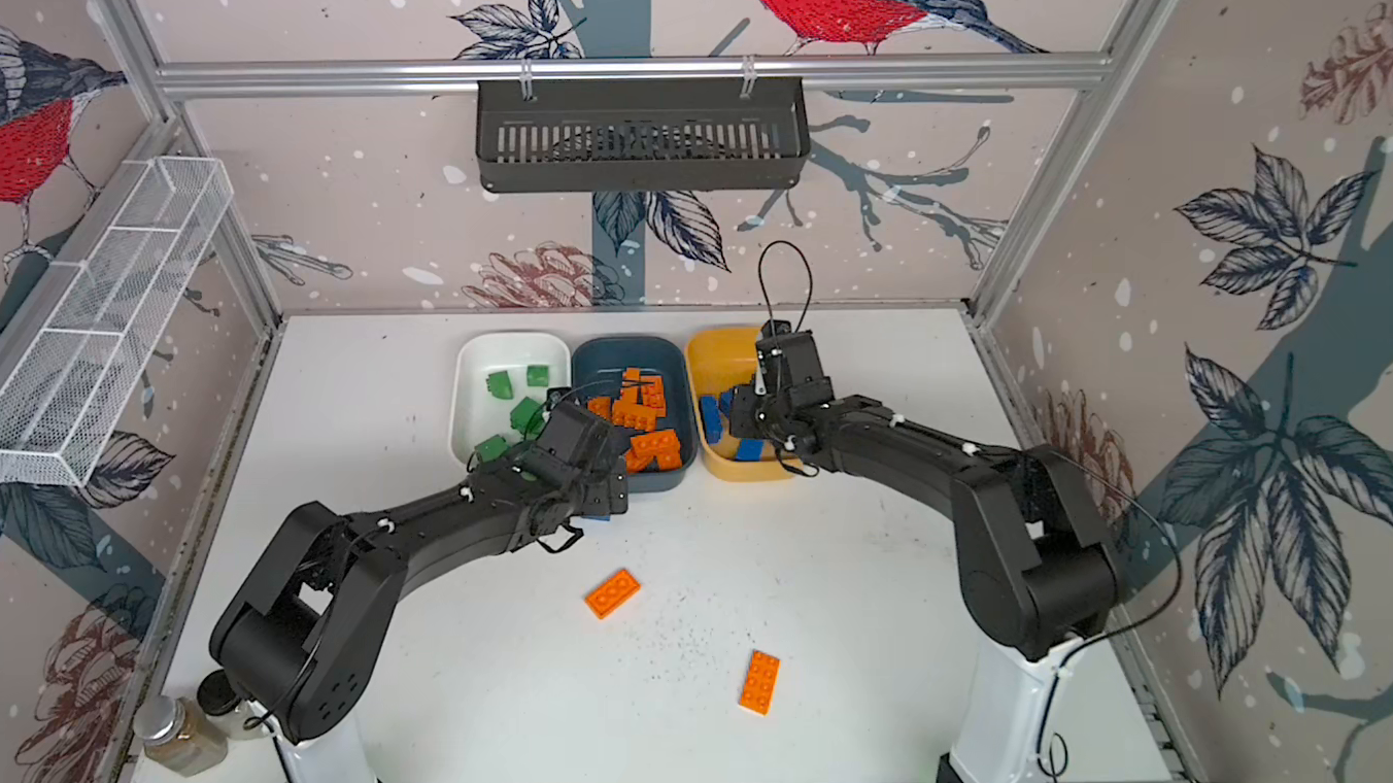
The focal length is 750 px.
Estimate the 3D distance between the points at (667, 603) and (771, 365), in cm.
32.3
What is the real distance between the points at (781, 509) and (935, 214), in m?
0.529
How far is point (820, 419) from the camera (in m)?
0.732
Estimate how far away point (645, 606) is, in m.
0.914
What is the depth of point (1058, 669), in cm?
55.3
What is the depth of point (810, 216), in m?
1.160
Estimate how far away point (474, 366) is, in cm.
113.2
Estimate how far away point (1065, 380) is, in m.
1.062
